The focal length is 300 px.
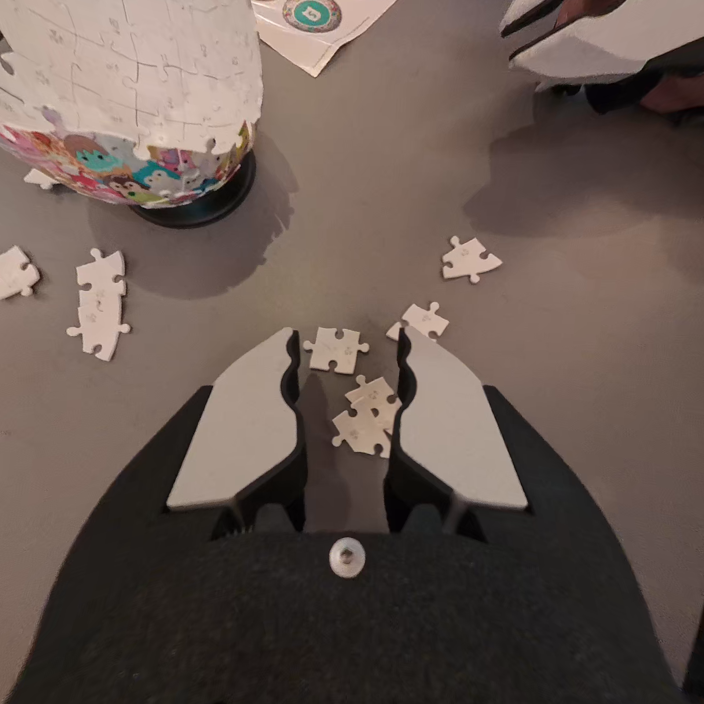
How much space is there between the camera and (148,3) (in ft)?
0.54

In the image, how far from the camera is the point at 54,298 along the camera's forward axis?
18.2cm

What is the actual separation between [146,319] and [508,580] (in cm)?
21.2

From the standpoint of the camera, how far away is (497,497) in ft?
0.20

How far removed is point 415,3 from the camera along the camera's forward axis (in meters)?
0.24

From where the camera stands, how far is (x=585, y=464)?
179 millimetres

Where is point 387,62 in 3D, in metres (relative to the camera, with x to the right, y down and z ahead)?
(0.027, -0.222, 0.227)

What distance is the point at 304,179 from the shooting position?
20.6cm

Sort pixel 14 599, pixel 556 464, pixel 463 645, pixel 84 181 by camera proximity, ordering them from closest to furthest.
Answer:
pixel 463 645, pixel 556 464, pixel 84 181, pixel 14 599

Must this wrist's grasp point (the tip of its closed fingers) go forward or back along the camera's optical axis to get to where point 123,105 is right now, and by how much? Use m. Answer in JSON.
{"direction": "forward", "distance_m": 0.042}

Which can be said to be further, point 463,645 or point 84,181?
point 84,181

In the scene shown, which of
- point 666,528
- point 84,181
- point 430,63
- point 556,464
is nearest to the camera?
point 556,464

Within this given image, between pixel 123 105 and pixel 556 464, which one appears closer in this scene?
pixel 556 464

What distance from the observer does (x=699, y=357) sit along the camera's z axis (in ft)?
0.64

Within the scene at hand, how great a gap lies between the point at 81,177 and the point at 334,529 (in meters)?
0.21

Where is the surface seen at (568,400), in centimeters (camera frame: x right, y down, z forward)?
(13.6, 3.0, 18.5)

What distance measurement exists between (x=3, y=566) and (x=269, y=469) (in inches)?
8.11

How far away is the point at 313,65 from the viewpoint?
22.2cm

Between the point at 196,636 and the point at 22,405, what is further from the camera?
the point at 22,405

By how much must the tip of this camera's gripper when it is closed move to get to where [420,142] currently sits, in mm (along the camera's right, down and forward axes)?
(51, -143, 72)

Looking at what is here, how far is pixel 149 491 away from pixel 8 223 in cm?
24.5

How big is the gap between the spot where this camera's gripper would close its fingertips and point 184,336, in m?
0.11

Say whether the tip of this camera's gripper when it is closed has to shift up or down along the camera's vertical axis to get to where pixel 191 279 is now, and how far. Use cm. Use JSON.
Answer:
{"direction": "up", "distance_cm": 3.7}

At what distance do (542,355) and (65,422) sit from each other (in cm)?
29.0

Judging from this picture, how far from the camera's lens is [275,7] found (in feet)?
0.75

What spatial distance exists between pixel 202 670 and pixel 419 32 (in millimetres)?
361

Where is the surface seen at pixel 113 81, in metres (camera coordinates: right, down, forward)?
(-0.144, -0.164, 0.179)
